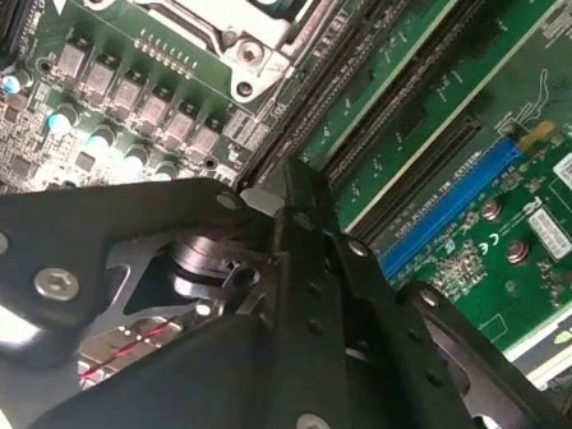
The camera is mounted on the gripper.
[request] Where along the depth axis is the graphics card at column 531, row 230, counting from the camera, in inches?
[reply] 5.9 in
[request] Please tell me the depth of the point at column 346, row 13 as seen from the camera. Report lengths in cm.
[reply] 15.7 cm
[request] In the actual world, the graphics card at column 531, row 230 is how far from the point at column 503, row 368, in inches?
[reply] 2.1 in
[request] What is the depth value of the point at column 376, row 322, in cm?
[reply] 10.1 cm
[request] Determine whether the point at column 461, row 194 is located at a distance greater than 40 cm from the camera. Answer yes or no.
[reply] No
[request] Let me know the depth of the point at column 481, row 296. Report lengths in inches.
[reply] 6.0 in
